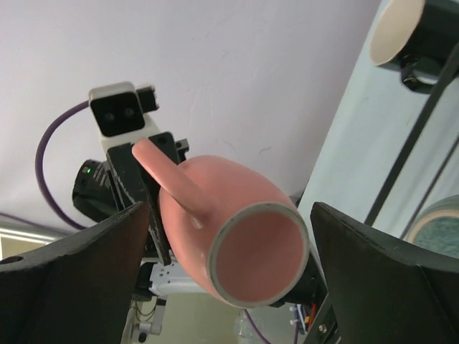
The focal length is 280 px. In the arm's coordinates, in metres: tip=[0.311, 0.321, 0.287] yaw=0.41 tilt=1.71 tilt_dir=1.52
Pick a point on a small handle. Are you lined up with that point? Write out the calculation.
Small handle: pixel (168, 175)
Where the gripper would land, going straight down: (230, 205)
Gap right in the picture ≈ 0.007 m (as if seen from straight overhead; perspective puts the point's pixel left of the landing spot)
Gap up in the picture ≈ 0.003 m
Picture right, in the arm's axes = (cos(yaw), sin(yaw)) = (cos(0.41), sin(0.41)) = (0.917, 0.399)
Picture up, in the arm's axes = (-sin(yaw), cos(yaw)) = (-0.399, 0.917)
Move = gap right · picture right + gap up · picture up = 0.007 · (0.917, 0.399) + 0.003 · (-0.399, 0.917) = (0.005, 0.006) m
Goal = tip + move = (0.311, 0.321) + (0.005, 0.006) = (0.316, 0.327) m
Length of the move = √(0.005² + 0.006²) = 0.008 m
Lined up (within 0.02 m)? 0.008 < 0.02, so yes
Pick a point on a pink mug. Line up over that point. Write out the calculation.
Pink mug: pixel (237, 233)
Where the gripper would land, going straight down: (230, 205)
Gap right in the picture ≈ -0.002 m
Gap up in the picture ≈ -0.021 m
Picture right, in the arm's axes = (cos(yaw), sin(yaw)) = (cos(0.41), sin(0.41)) = (0.917, 0.399)
Picture up, in the arm's axes = (-sin(yaw), cos(yaw)) = (-0.399, 0.917)
Move = gap right · picture right + gap up · picture up = -0.002 · (0.917, 0.399) + (-0.021) · (-0.399, 0.917) = (0.007, -0.020) m
Goal = tip + move = (0.311, 0.321) + (0.007, -0.020) = (0.318, 0.301) m
Length of the move = √(0.007² + (-0.020)²) = 0.021 m
Lined up before moving (within 0.02 m)? 0.021 ≥ 0.02, so no
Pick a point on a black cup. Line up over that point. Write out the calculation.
Black cup: pixel (414, 39)
Where the gripper would land, going straight down: (230, 205)
Gap right in the picture ≈ 0.138 m
Gap up in the picture ≈ 0.178 m
Picture right, in the arm's axes = (cos(yaw), sin(yaw)) = (cos(0.41), sin(0.41)) = (0.917, 0.399)
Picture up, in the arm's axes = (-sin(yaw), cos(yaw)) = (-0.399, 0.917)
Move = gap right · picture right + gap up · picture up = 0.138 · (0.917, 0.399) + 0.178 · (-0.399, 0.917) = (0.056, 0.218) m
Goal = tip + move = (0.311, 0.321) + (0.056, 0.218) = (0.367, 0.539) m
Length of the move = √(0.056² + 0.218²) = 0.225 m
Lined up before moving (within 0.02 m)? 0.225 ≥ 0.02, so no
